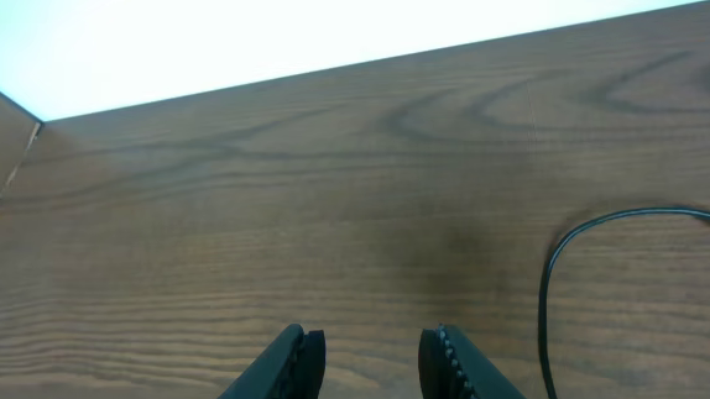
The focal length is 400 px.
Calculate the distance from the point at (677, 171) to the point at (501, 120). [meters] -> About 0.148m, straight-line.
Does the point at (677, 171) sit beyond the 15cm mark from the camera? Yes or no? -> Yes.
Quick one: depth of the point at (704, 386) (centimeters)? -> 24.0cm from the camera.
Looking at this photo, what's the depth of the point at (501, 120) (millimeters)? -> The camera is 381mm from the point at (501, 120).
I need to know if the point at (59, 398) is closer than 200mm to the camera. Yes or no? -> No.
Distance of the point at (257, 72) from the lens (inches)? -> I'd estimate 19.7in.
